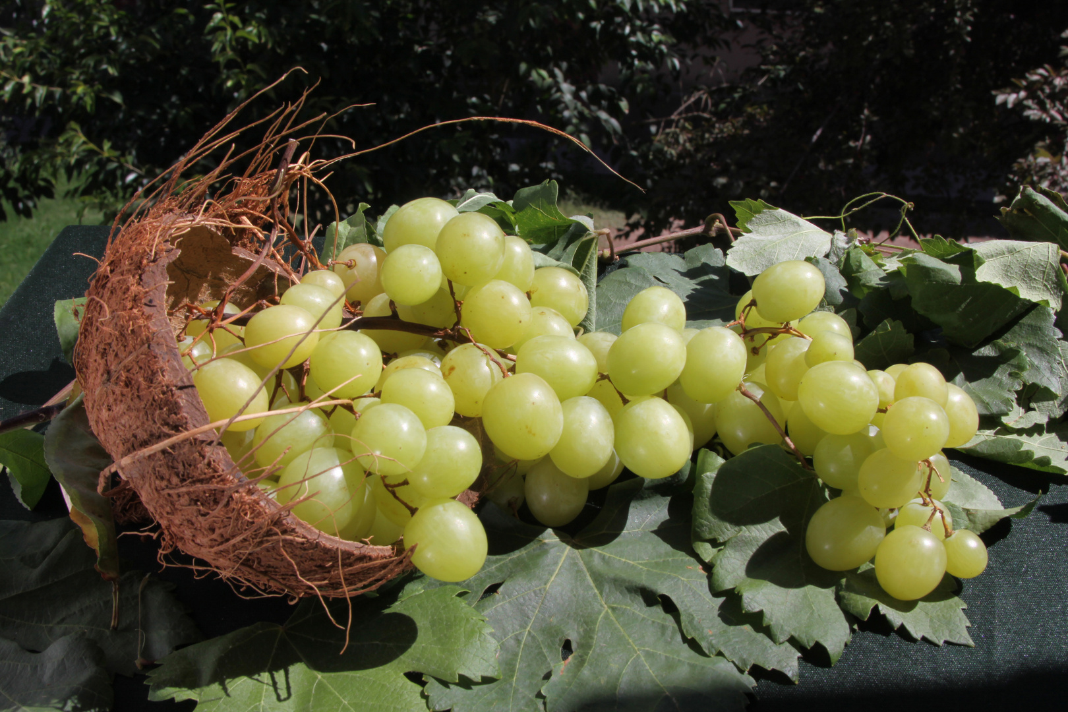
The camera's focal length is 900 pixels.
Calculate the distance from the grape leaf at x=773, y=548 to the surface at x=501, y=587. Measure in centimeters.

8.6 cm.

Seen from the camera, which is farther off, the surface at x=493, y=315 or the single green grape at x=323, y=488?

The surface at x=493, y=315.

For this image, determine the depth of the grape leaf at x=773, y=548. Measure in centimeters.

28.3 cm.

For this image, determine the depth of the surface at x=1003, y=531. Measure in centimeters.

30.6 cm.

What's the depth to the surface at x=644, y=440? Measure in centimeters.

27.4 cm.

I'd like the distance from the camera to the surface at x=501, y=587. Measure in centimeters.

27.6 cm.

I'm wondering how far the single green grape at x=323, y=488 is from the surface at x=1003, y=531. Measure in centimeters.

22.7 cm.

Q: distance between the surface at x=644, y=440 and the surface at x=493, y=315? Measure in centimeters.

6.0 cm.

